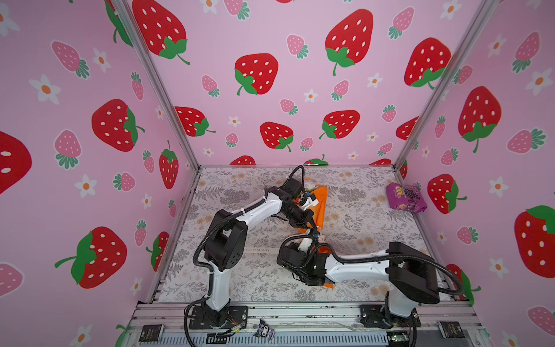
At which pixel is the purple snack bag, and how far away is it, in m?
(405, 197), 1.021 m
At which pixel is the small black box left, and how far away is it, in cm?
(149, 332), 70.6 cm
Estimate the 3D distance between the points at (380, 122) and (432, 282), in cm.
81.9
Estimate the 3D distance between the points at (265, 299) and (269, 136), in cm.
76.6
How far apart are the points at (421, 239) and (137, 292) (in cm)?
118.1
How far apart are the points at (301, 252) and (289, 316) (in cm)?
25.0
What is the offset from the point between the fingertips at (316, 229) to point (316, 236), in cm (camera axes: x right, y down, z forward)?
-1.5, 0.2, -10.4
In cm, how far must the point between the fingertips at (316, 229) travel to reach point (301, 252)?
14.4
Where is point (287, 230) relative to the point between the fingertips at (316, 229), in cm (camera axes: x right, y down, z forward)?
-11.3, 2.9, 13.2
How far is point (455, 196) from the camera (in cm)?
83.8
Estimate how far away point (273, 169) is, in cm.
123.0
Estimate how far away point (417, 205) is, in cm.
102.1
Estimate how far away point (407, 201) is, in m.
1.022
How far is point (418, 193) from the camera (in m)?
1.056
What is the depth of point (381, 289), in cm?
81.8
